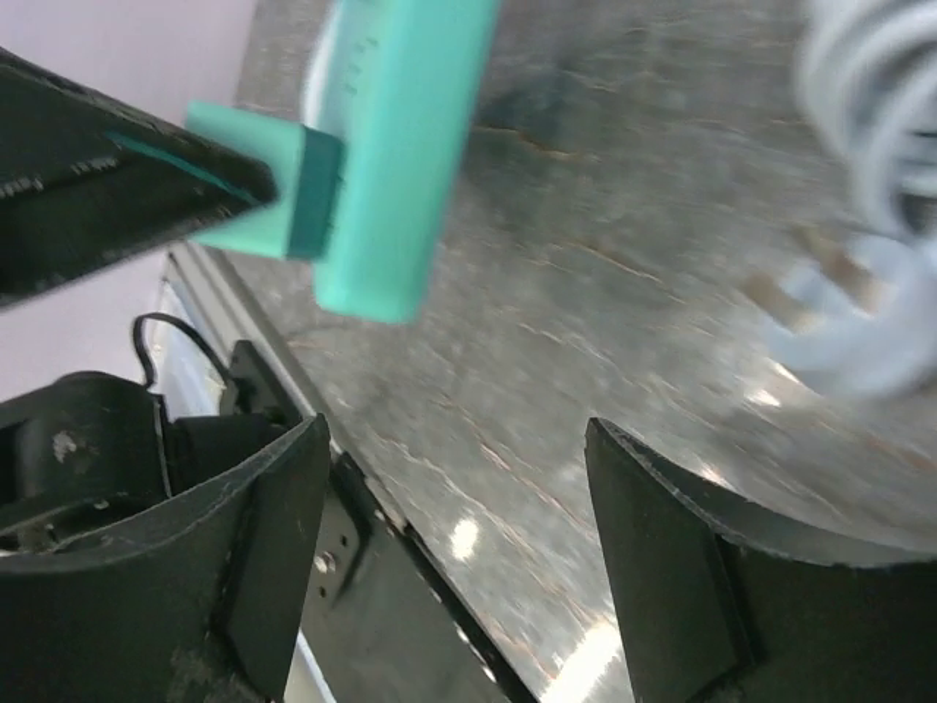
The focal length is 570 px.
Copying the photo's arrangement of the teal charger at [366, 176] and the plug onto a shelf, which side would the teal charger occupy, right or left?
left
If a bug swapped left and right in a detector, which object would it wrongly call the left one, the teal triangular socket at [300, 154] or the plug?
the plug
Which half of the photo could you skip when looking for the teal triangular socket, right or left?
right
